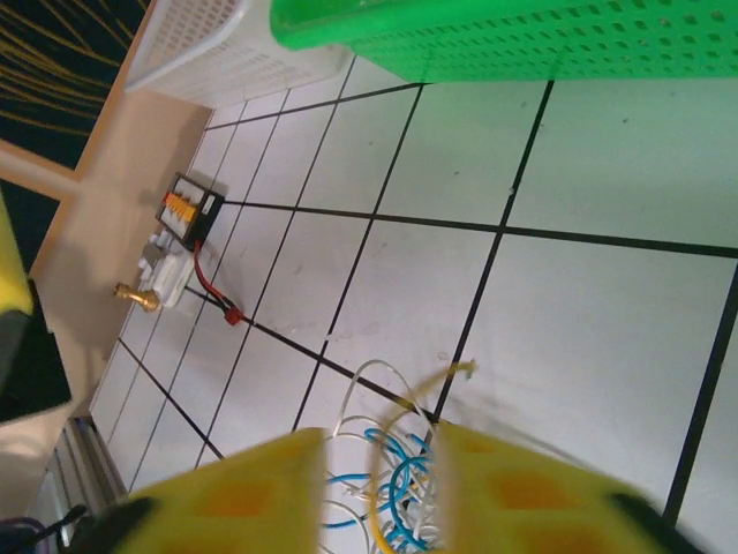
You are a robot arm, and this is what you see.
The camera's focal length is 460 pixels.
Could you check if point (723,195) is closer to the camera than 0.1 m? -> Nope
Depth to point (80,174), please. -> 60.0 cm
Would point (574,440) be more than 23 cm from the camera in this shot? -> Nope
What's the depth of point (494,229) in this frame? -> 23.3 cm
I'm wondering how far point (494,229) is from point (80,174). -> 59.0 cm
